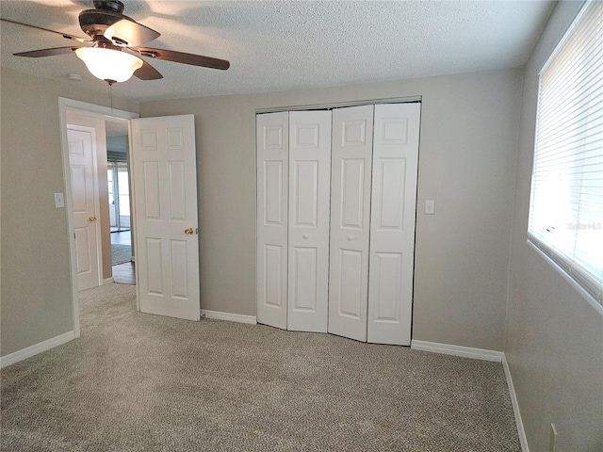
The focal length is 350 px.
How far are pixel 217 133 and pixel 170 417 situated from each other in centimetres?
250

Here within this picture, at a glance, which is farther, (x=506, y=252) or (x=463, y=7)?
(x=506, y=252)

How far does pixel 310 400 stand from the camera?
2.26 m

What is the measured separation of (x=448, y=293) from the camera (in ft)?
9.45

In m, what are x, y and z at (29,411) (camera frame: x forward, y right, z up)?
(2.14, -1.65, -1.13)

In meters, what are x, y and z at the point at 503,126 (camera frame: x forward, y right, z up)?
(2.62, 1.50, 0.74)

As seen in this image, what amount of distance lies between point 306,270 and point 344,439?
161 cm

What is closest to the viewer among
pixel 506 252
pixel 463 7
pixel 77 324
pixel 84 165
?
pixel 463 7

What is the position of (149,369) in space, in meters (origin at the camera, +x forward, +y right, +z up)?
(2.63, -1.14, -1.07)

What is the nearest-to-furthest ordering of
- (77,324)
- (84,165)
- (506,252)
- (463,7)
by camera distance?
(463,7) < (506,252) < (77,324) < (84,165)

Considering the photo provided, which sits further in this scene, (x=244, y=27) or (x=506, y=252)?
(x=506, y=252)

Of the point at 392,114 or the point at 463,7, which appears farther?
the point at 392,114

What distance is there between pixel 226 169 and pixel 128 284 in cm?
256

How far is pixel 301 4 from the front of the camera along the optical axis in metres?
1.69

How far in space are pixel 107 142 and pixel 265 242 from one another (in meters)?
5.83

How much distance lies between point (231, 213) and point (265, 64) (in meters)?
1.50

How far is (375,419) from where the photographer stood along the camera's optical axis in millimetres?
2070

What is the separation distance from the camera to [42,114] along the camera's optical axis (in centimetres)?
286

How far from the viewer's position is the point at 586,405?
3.48 ft

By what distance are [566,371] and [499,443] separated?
89 centimetres

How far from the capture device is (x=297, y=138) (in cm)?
320

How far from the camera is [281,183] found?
130 inches

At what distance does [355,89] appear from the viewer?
2.98 metres
